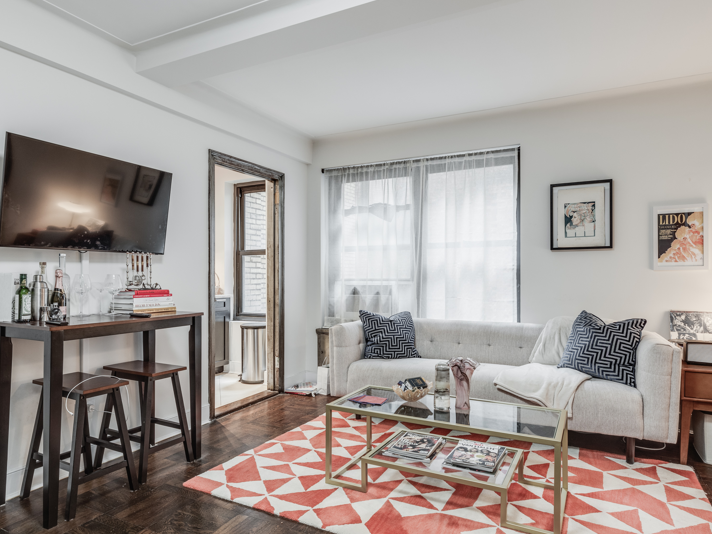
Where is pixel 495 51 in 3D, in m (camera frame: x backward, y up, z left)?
(-3.06, 1.35, -0.88)

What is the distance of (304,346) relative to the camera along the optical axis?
5.02 meters

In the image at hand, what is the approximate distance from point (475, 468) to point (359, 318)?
265cm

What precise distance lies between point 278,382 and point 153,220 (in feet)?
7.04

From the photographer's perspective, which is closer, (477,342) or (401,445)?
(401,445)

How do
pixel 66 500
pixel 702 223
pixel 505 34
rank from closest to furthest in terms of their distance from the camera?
pixel 66 500 → pixel 505 34 → pixel 702 223

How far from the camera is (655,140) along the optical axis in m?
3.69

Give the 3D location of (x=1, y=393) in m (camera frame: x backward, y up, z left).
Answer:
(-2.39, -0.63, 1.77)

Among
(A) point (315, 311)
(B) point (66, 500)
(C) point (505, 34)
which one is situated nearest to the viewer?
(B) point (66, 500)

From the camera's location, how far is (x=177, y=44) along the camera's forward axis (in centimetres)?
291

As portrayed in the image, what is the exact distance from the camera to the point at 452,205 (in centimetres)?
443

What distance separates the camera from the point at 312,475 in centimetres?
269

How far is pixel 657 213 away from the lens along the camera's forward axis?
3.65 metres

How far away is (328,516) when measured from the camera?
225 cm

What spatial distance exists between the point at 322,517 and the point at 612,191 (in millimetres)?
3221

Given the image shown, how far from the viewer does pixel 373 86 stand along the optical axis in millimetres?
3625

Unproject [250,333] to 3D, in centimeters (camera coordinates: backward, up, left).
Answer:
(-520, -72, 114)

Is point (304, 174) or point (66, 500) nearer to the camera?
point (66, 500)

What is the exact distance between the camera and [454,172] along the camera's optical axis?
4.44 m

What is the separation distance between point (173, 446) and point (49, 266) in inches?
55.9

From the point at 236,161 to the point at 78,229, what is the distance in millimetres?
1664

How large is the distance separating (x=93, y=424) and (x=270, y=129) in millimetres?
2825

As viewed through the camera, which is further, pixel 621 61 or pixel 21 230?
pixel 621 61
